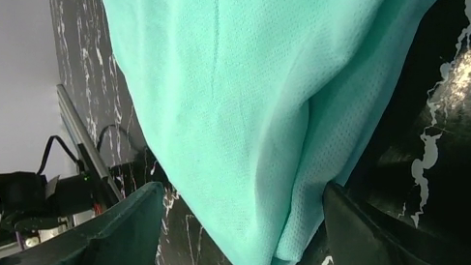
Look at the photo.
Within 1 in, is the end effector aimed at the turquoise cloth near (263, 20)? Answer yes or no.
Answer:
No.
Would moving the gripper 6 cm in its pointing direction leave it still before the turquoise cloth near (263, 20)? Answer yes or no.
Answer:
No.
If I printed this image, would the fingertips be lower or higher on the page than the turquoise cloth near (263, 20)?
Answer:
Lower.
